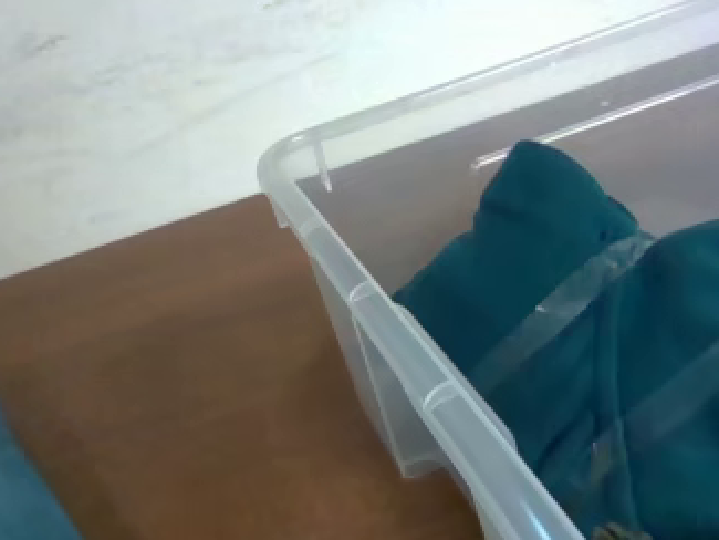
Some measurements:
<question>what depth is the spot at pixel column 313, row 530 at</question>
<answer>Close to 30.1 cm.</answer>
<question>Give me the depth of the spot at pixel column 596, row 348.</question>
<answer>The spot at pixel column 596, row 348 sits about 26.1 cm away.</answer>
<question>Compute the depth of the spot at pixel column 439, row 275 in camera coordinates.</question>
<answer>Somewhere near 31.8 cm.</answer>
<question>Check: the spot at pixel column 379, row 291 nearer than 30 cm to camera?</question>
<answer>Yes.</answer>
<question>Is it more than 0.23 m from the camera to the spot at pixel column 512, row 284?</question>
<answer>Yes.</answer>
